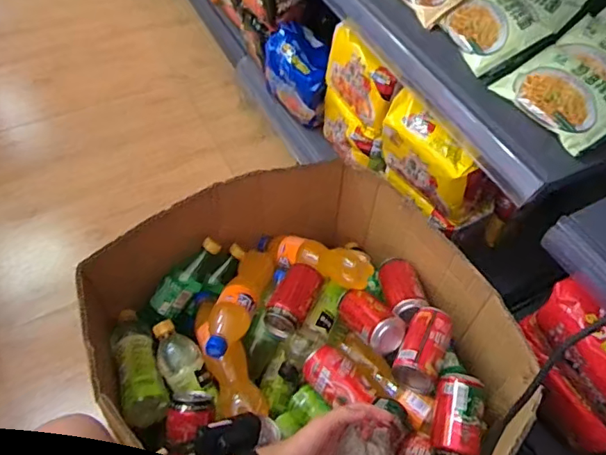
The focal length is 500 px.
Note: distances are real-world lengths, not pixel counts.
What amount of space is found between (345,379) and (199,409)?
21.0 cm

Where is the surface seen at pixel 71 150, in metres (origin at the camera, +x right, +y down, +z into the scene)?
(-0.625, -0.208, 1.378)

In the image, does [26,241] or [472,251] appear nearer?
[472,251]

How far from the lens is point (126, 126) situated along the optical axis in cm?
141.1

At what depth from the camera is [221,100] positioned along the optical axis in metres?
1.480

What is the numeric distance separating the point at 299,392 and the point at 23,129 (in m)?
1.151

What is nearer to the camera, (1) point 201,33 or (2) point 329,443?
(2) point 329,443

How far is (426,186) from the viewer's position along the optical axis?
874 mm

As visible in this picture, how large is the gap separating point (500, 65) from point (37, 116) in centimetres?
127.4

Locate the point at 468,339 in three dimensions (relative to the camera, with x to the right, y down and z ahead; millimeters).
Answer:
(270, 182, 811)

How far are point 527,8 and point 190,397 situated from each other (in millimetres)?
769

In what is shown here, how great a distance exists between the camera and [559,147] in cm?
67.0

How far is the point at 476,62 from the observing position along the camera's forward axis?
764mm

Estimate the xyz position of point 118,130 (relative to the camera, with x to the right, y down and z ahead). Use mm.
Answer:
(-508, -267, 1401)

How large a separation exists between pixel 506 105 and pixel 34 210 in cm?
110.7

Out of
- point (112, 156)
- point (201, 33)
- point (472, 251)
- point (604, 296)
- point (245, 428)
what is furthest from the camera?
point (201, 33)

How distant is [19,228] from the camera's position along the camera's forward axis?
4.040ft

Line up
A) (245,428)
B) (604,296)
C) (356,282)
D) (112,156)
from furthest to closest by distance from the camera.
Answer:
1. (112,156)
2. (356,282)
3. (604,296)
4. (245,428)

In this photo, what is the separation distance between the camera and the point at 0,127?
1.434 metres

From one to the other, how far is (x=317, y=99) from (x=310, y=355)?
1.996 ft

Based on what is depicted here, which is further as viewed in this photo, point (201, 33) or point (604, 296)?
point (201, 33)

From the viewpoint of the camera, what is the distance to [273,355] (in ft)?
2.773

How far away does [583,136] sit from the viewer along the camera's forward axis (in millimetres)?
668
